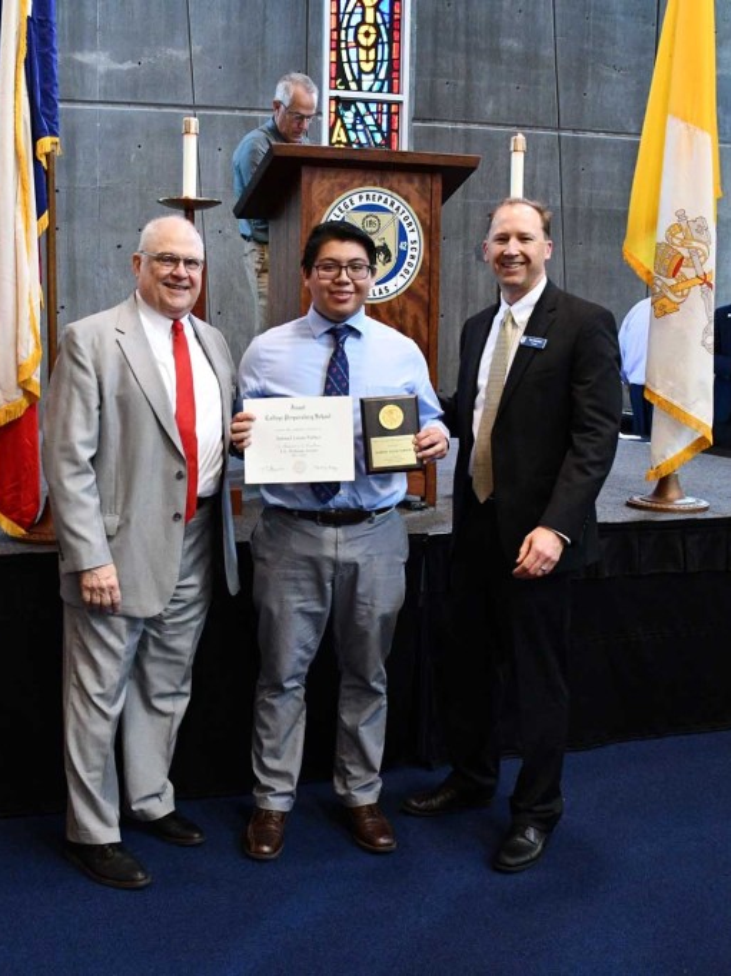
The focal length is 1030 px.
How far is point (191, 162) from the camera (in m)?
2.998
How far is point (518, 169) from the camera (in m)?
3.343
